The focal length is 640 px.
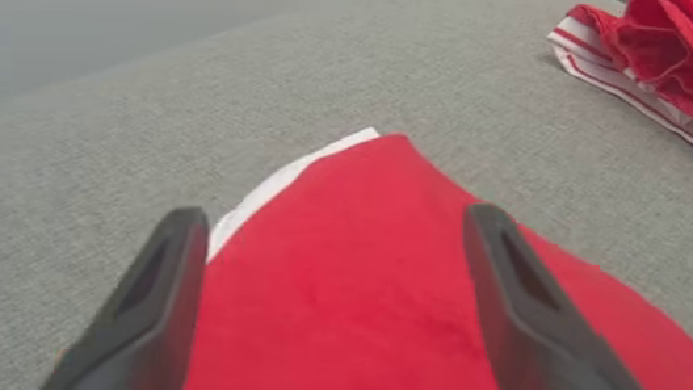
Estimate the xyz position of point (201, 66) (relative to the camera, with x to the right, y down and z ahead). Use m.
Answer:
(-0.081, -0.072, 0.357)

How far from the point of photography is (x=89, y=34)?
618 mm

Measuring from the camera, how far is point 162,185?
0.26 metres

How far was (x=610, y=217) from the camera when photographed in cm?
27.5

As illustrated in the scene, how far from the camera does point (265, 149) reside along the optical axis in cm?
28.9

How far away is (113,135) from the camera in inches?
11.55

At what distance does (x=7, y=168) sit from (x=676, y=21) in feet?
1.03

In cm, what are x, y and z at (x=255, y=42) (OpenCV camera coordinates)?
(-5.5, -9.1, 38.3)

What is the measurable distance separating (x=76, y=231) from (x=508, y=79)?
238 millimetres

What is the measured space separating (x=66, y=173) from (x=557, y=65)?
274 mm

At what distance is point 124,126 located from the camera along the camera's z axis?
30.2 cm

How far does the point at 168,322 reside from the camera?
81 millimetres

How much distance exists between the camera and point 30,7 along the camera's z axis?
565mm

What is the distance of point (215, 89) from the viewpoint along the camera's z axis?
0.33 metres

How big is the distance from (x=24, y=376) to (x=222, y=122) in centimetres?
14.7

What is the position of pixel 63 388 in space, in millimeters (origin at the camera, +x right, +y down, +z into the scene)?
(-31, 21, 71)
